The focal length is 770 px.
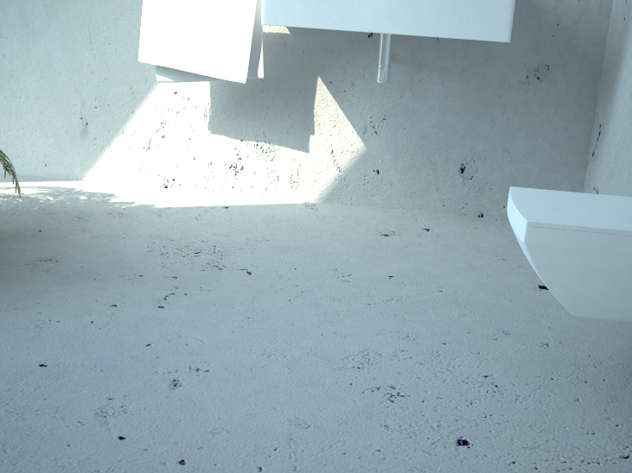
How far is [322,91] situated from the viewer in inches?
114

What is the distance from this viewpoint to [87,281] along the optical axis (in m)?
2.12

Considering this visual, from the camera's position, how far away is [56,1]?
2918 millimetres

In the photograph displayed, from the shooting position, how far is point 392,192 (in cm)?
298

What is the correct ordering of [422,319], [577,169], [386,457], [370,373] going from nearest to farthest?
[386,457], [370,373], [422,319], [577,169]

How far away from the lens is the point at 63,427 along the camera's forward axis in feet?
4.75

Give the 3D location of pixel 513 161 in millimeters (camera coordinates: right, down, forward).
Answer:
(749, -283, 2879)

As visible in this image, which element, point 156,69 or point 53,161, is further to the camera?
point 53,161

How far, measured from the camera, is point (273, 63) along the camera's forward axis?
288 cm

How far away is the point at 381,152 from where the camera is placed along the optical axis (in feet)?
9.63

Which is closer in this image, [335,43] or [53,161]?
[335,43]

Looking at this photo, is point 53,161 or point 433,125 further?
point 53,161

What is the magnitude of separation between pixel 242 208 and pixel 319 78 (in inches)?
22.5

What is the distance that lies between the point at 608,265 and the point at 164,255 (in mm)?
1332

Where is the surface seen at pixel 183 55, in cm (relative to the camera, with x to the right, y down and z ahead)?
(-47, -65, 271)

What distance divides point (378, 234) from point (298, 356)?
99 centimetres

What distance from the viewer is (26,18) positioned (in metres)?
2.95

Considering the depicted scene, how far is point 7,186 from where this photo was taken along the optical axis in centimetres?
298

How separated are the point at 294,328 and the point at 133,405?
50 centimetres

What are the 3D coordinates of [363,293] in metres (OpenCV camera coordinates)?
(0.13, 0.16, 2.15)

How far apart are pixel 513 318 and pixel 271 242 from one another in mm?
852

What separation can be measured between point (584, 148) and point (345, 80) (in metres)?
0.93

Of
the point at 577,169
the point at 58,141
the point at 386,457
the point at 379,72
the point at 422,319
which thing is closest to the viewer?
the point at 386,457
